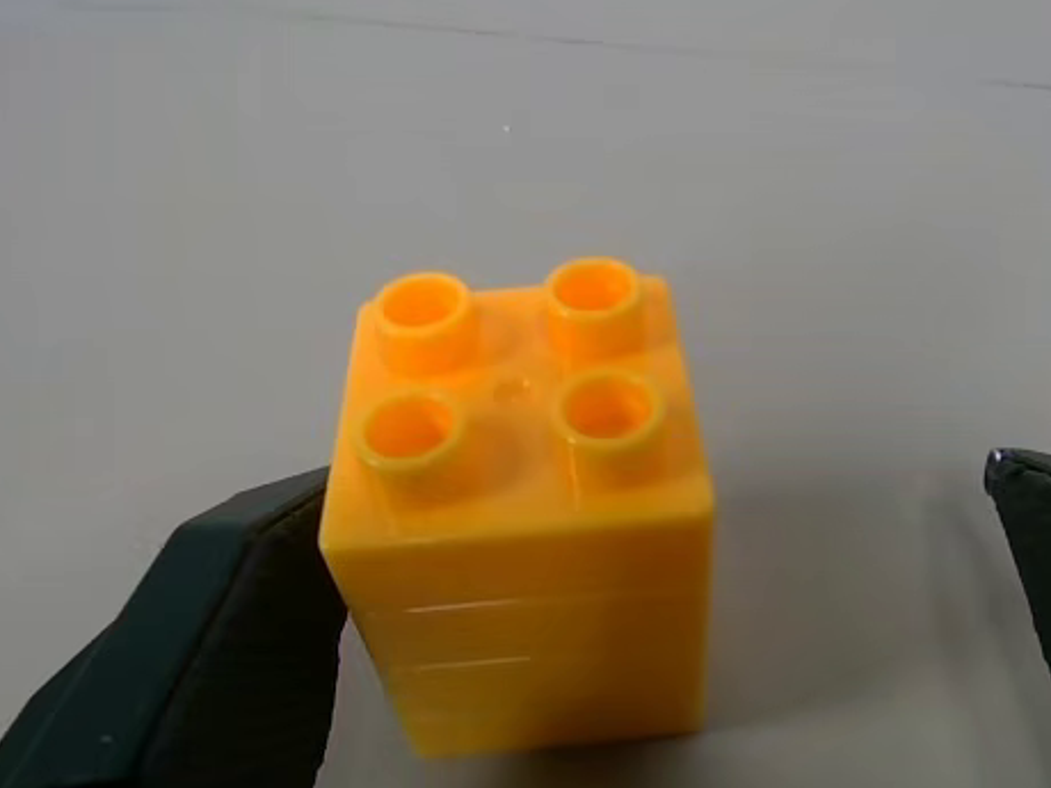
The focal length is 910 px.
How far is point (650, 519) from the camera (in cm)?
7.0
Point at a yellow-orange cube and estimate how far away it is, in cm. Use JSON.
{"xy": [519, 503], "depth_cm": 7.1}
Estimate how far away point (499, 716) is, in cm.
8.8
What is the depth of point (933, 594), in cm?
10.4
